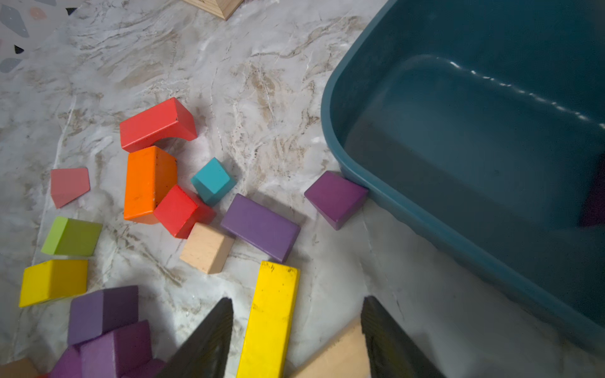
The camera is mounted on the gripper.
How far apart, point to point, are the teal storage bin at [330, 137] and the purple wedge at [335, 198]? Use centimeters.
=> 4.4 centimeters
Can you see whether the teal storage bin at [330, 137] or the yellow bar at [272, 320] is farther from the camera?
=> The yellow bar
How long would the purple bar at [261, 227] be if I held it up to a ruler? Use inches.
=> 2.4 inches
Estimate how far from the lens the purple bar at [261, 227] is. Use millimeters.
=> 169 millimeters
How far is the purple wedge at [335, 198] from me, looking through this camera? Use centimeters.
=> 14.8 centimeters
